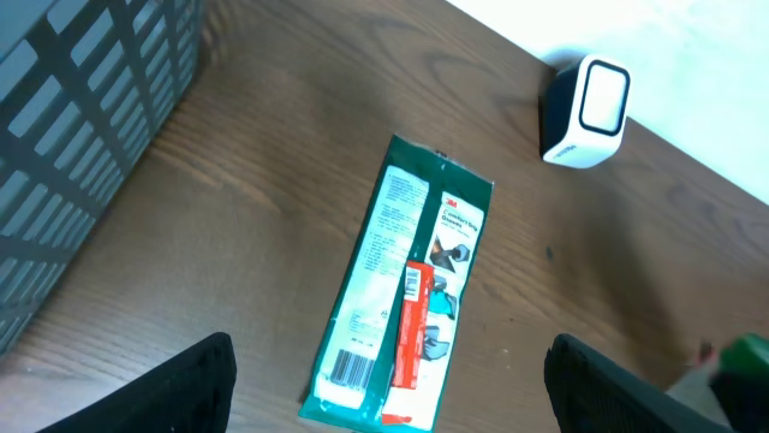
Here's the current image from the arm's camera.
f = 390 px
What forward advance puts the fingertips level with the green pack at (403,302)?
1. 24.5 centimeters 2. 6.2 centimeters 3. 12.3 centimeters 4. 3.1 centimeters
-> 1
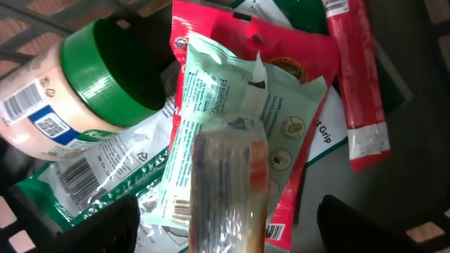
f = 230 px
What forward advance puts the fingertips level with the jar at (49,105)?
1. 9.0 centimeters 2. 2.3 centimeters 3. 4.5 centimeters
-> 3
